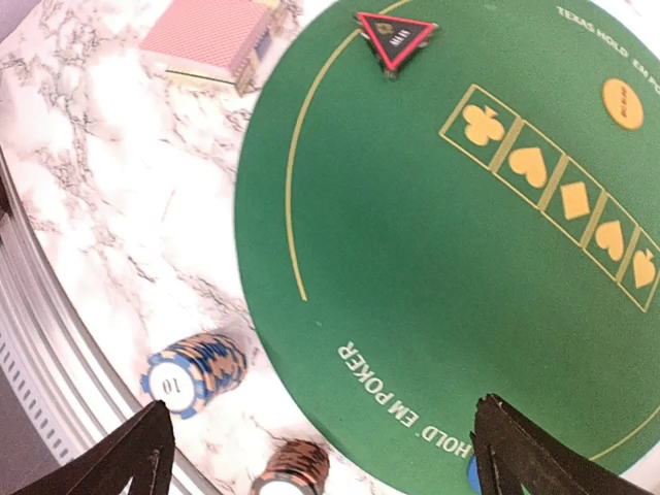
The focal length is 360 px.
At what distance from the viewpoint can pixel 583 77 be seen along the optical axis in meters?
0.23

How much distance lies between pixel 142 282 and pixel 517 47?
34.9 centimetres

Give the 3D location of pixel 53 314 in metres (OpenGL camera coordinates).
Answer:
(-0.230, -0.059, -0.240)

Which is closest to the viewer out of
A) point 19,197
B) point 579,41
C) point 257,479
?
point 257,479

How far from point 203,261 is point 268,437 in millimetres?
129

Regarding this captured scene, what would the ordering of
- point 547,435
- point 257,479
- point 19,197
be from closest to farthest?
point 547,435 → point 257,479 → point 19,197

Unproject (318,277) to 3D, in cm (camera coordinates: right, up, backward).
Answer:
(-0.2, -2.1, -22.5)

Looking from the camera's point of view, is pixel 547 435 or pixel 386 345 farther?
pixel 386 345

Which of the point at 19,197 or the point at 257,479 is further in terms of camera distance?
the point at 19,197

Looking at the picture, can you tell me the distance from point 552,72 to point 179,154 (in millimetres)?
307

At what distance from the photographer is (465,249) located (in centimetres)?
21.9

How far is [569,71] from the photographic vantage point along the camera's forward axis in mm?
228

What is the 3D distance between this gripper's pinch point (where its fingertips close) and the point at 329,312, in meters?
0.13

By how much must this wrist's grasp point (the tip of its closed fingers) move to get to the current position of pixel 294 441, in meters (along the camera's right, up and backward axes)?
(-0.020, -0.080, -0.119)

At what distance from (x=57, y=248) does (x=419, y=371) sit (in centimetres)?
30.0

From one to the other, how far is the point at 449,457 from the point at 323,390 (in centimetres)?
10.1

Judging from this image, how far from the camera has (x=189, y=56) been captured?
0.21 meters

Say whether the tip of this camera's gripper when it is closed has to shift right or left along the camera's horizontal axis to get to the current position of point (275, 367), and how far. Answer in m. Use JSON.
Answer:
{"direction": "left", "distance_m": 0.031}

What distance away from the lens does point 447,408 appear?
8.18 inches

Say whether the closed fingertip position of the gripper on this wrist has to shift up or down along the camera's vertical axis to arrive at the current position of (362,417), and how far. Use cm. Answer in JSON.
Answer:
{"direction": "down", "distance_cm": 6.0}

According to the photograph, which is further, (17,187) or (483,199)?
(17,187)

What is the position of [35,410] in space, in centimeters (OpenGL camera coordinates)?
(-26.9, -15.6, -23.2)

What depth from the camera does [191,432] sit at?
0.22 m

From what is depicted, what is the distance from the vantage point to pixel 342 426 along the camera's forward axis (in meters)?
0.21

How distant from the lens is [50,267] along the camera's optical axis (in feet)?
0.80

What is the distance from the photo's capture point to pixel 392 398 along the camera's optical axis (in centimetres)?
21.1

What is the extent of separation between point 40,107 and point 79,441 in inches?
12.79
